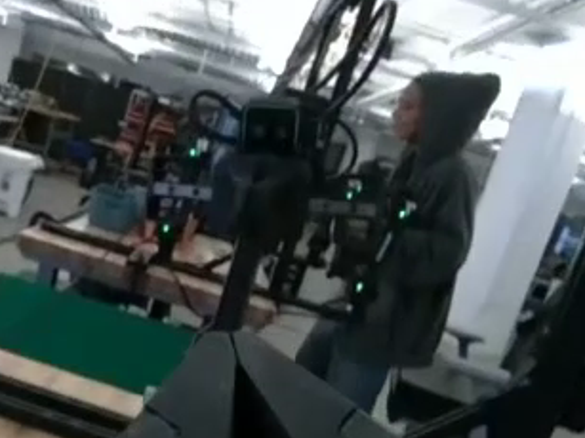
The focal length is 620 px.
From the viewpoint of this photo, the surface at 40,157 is 535 centimetres away.
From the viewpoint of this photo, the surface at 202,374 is 8 centimetres away.
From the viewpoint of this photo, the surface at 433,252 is 195 centimetres away.
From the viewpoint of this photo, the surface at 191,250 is 210 centimetres away.
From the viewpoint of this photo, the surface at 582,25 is 492 centimetres away.
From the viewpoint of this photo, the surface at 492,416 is 74 centimetres away.
